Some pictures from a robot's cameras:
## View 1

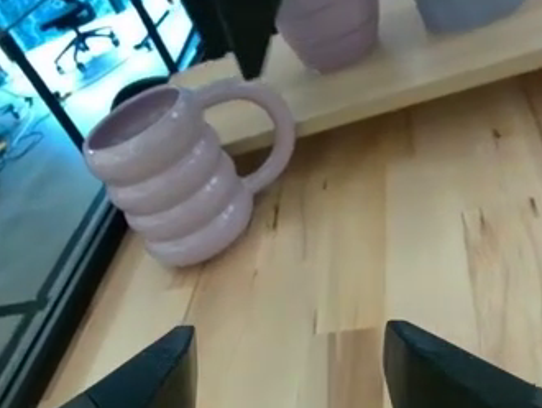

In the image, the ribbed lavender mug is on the left.
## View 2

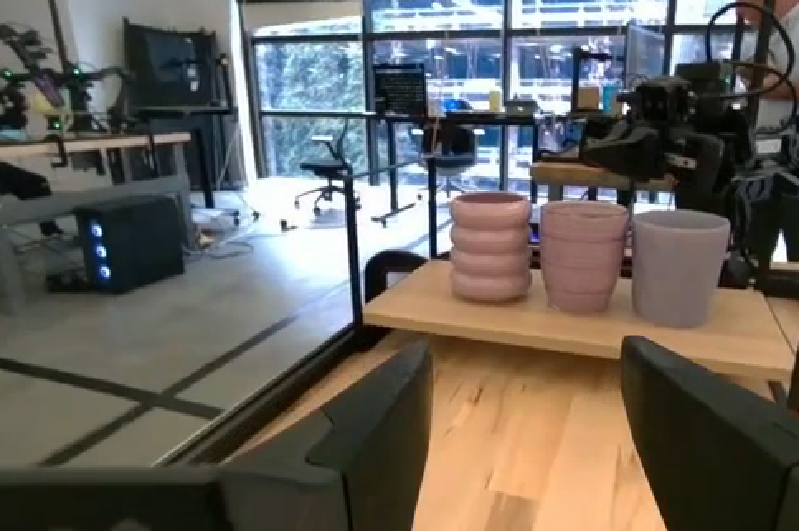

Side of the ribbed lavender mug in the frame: right.
